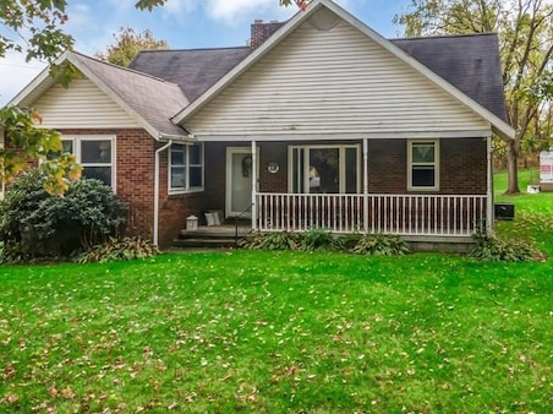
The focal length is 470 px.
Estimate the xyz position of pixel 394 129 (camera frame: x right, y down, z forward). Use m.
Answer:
(3.19, -2.10, 12.35)

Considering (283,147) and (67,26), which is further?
(283,147)

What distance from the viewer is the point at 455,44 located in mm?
14866

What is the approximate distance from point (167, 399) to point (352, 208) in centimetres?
870

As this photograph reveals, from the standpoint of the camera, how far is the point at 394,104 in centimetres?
1239

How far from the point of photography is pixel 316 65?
13067 millimetres

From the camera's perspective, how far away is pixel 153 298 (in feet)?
27.8

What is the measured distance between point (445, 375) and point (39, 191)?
10.5 m

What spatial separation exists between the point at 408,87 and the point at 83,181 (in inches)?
348

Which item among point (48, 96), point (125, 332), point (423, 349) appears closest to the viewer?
point (423, 349)

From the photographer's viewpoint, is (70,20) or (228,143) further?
(228,143)

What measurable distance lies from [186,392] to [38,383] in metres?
1.74

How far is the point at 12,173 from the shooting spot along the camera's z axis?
382cm

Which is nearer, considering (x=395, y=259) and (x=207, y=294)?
(x=207, y=294)

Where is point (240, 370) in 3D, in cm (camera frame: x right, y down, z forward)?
(-40, 188, 561)

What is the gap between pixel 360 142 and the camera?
1396cm

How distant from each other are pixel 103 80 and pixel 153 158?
2.34 meters

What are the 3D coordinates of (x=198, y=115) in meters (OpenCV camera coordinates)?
(-2.24, -2.68, 13.90)

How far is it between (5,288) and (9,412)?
5.08 m

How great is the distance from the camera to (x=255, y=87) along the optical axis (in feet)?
44.4

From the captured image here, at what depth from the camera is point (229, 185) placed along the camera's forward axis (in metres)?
15.4

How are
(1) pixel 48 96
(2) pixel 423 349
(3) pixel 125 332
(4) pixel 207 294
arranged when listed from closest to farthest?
1. (2) pixel 423 349
2. (3) pixel 125 332
3. (4) pixel 207 294
4. (1) pixel 48 96

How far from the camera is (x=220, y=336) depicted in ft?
21.8
